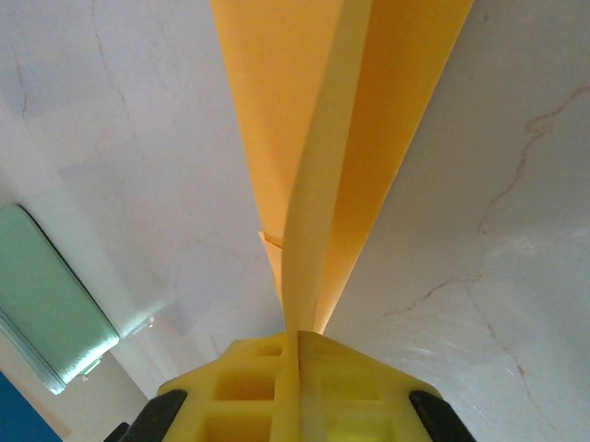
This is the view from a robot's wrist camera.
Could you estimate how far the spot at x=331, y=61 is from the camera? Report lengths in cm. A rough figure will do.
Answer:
9
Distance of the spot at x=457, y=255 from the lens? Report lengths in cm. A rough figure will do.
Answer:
10
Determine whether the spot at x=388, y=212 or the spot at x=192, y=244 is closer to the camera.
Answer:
spot at x=388, y=212
